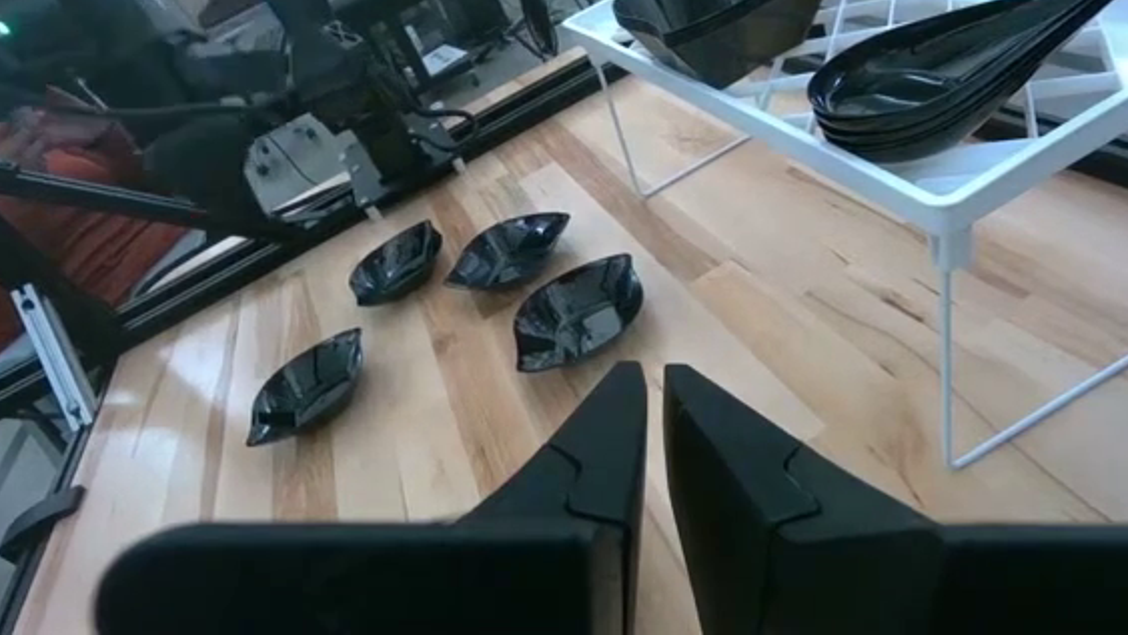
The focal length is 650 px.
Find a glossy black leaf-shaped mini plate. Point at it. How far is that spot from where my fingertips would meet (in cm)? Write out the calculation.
Where the fingertips would meet: pixel (654, 389), depth ≈ 10.9 cm
Glossy black leaf-shaped mini plate: pixel (307, 391), depth ≈ 46.6 cm
Ahead = object depth − fingertip depth = 46.6 − 10.9 = 35.7 cm
Right of the fingertips ≈ -21.5 cm
Down from the fingertips ≈ 6.3 cm
Distance = √(ahead² + right² + down²) = √(35.7² + (-21.5)² + 6.3²) = 42.1 cm
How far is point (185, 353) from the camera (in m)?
0.630
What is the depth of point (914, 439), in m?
0.294
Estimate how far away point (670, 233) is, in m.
0.476
